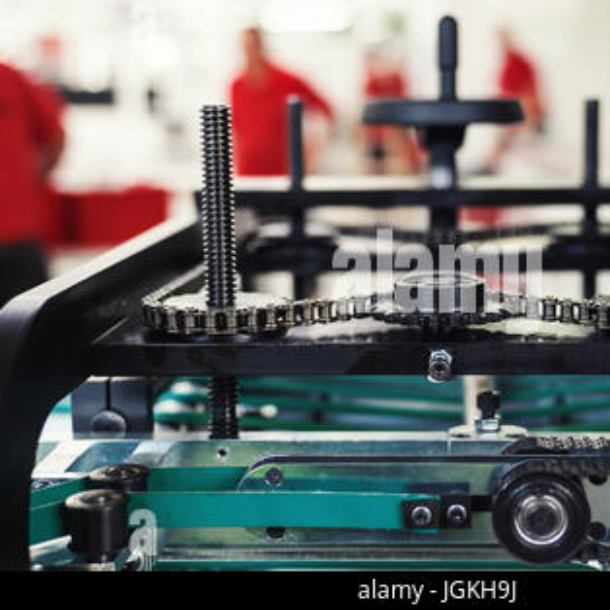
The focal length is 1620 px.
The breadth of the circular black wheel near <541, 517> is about 57 mm.
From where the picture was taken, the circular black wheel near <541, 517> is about 950 mm away.
